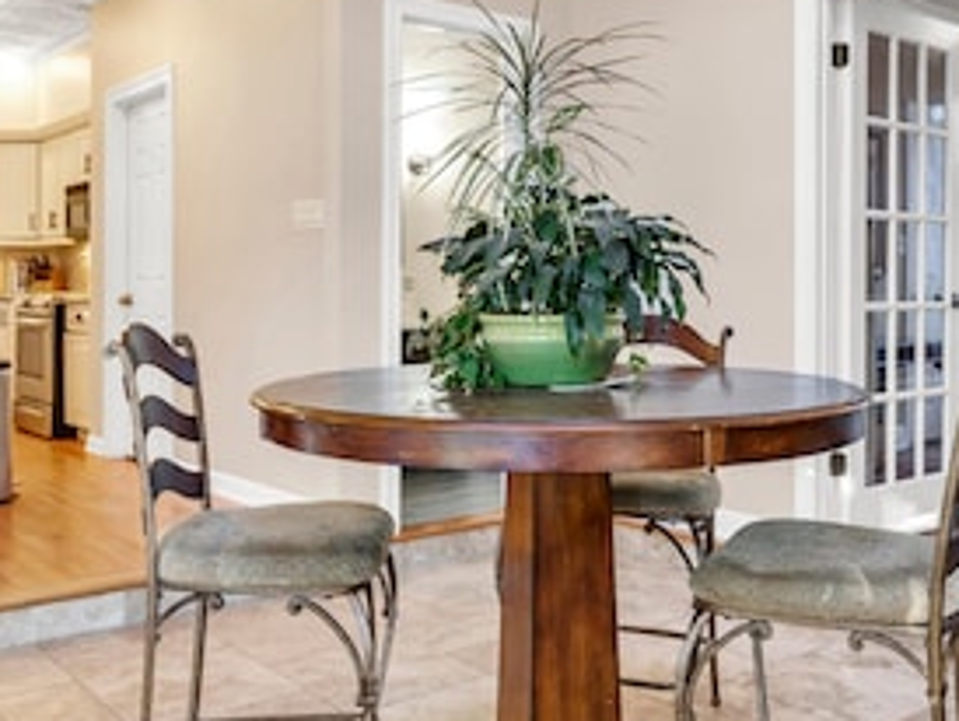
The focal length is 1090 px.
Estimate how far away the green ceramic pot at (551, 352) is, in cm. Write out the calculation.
Edge pixels: (481, 341), (623, 345)
Physical span ≈ 26.6 cm
Apparent span = √((623 - 481)² + (345 - 341)²) = 142 px
Depth = focal length × physical span / apparent span = 1090 × 26.6 / 142 = 204.2 cm
